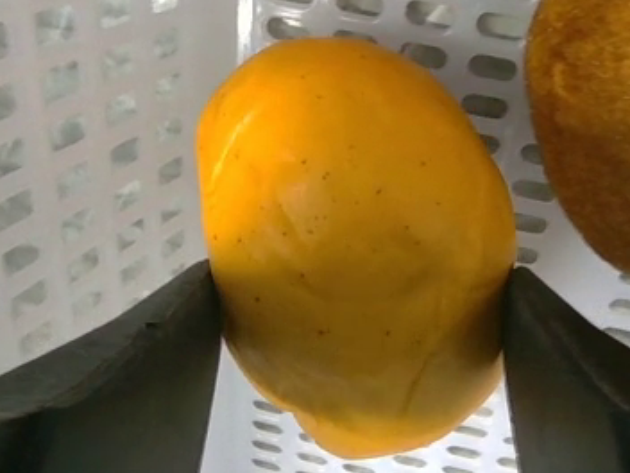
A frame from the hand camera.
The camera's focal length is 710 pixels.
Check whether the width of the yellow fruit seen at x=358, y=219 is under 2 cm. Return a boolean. False
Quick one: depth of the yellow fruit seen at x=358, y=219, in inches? Approximately 4.7 in.
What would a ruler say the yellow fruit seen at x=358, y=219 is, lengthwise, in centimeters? Approximately 8.2 cm.
